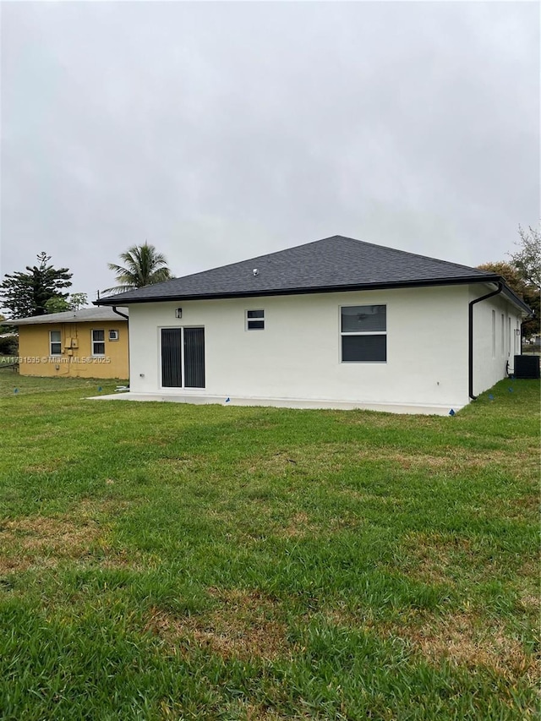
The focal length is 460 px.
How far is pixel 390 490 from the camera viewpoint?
13.6ft

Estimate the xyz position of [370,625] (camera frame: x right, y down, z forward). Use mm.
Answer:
(479, 1265, 2215)

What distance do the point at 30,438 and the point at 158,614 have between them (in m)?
5.18

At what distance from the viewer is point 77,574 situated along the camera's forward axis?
2697 mm

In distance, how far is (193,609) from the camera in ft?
7.79

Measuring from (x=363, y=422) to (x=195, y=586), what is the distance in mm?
5511

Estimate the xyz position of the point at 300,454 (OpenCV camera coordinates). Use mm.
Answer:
(362, 1132, 5590)

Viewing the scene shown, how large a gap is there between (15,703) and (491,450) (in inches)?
211

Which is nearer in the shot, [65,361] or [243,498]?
[243,498]

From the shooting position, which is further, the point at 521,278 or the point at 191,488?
the point at 521,278

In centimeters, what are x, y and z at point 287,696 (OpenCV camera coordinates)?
(7, 130, 179)

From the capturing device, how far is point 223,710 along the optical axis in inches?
68.4

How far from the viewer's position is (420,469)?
4855 millimetres

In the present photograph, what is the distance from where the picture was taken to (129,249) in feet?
105

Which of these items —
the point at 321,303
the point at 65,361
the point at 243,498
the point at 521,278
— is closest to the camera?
the point at 243,498

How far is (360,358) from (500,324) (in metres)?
7.19

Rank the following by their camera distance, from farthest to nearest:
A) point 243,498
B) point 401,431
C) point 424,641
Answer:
point 401,431 → point 243,498 → point 424,641

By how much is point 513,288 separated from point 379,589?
3308 cm

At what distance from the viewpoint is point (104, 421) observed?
800 centimetres

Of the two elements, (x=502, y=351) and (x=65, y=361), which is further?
(x=65, y=361)

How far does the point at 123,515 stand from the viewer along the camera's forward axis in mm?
3637

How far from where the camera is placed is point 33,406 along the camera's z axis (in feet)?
33.1

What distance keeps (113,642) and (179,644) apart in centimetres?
30
